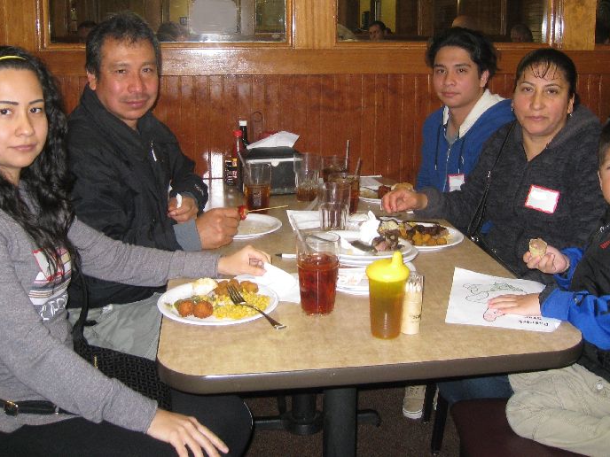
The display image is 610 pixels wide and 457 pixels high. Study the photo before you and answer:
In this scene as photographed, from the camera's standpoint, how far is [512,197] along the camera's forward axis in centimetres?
251

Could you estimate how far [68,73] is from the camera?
12.1 ft

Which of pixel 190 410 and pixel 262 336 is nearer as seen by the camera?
pixel 262 336

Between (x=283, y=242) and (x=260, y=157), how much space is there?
951 mm

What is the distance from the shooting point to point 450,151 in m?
3.19

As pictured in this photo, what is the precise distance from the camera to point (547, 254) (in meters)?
1.87

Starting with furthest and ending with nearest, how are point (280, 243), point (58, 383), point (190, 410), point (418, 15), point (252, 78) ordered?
point (418, 15)
point (252, 78)
point (280, 243)
point (190, 410)
point (58, 383)

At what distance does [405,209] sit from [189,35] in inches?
77.5

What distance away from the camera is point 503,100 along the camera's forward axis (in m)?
3.07

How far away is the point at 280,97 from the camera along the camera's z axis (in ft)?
12.7

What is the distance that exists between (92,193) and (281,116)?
195 centimetres

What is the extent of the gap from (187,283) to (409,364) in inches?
28.2

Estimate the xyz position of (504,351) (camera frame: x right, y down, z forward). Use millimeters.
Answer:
(417, 256, 1348)

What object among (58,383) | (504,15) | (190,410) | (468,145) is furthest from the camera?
(504,15)

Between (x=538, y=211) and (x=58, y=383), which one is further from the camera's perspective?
(x=538, y=211)

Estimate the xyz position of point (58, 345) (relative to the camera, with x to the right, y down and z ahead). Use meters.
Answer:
(-0.53, 0.25, 1.38)

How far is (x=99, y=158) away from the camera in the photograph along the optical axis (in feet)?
7.24

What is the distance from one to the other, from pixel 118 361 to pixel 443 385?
3.58 ft

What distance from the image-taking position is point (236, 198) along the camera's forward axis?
9.90ft

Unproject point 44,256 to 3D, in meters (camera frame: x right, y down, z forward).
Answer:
(-0.64, 0.07, 1.58)

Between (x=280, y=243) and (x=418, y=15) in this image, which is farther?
(x=418, y=15)

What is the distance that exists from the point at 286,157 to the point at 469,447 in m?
1.75

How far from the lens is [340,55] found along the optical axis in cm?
384
